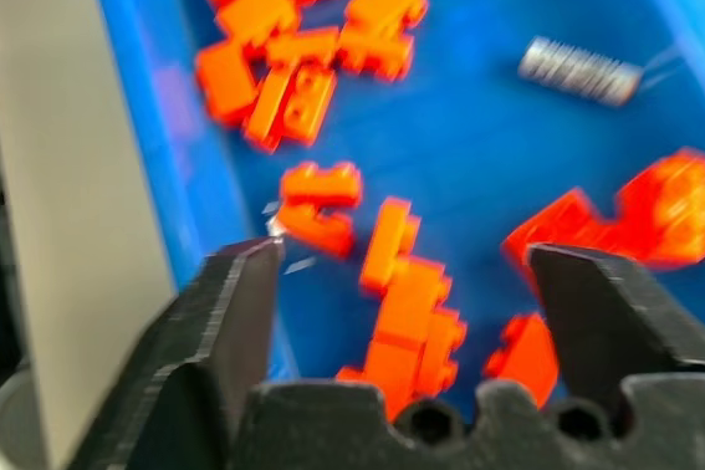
Suppose two grippers wait at opposite side edges of the image. Which one, left or right, has the shorter reach to the orange block at column 224, row 76?
=> Left.
Reading the image from its right edge, does the orange block at column 224, row 76 come later than the silvery-grey battery at column 565, row 67?
=> Yes.
